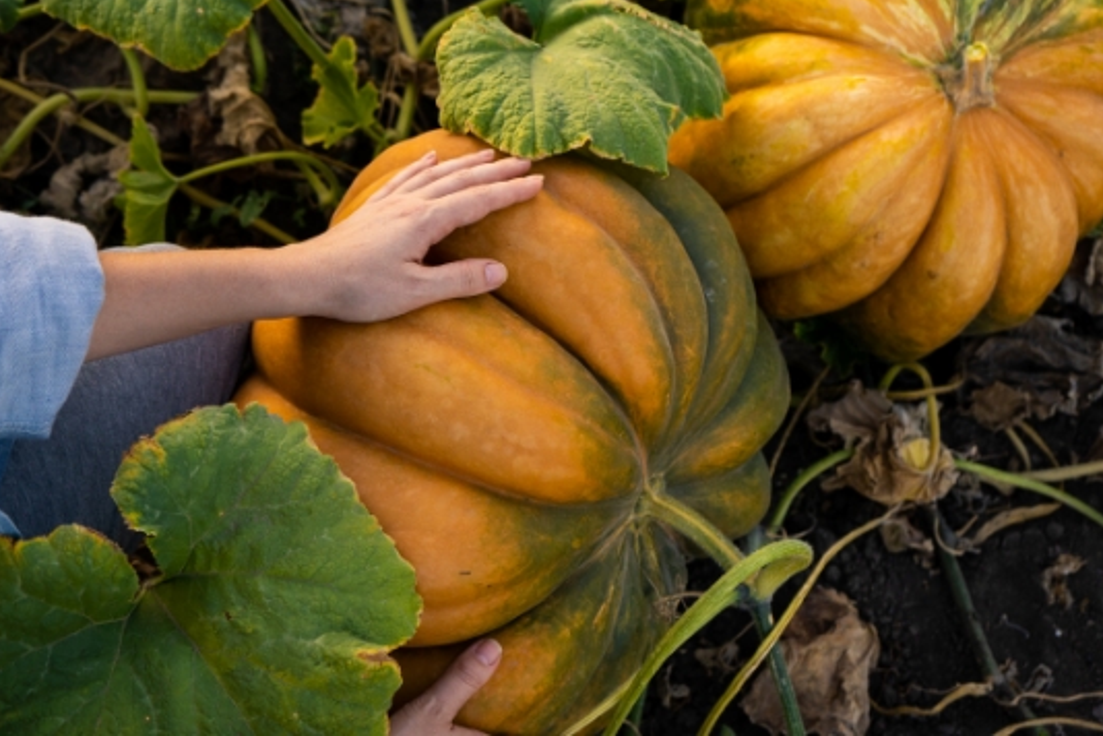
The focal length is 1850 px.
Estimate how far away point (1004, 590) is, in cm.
135.9
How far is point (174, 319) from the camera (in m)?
0.998
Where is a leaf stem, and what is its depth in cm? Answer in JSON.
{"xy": [1040, 491], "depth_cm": 134.9}
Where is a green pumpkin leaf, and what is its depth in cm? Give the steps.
Position in the image: (145, 187)
Endpoints: (143, 118), (147, 242)
Apparent span = sqrt((147 - 143)**2 + (242 - 118)**2) = 124 px
True span ~ 8.9 cm
Distance = focal length * true span / apparent span = 1850 * 8.9 / 124 = 132.8 cm
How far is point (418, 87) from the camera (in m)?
1.409
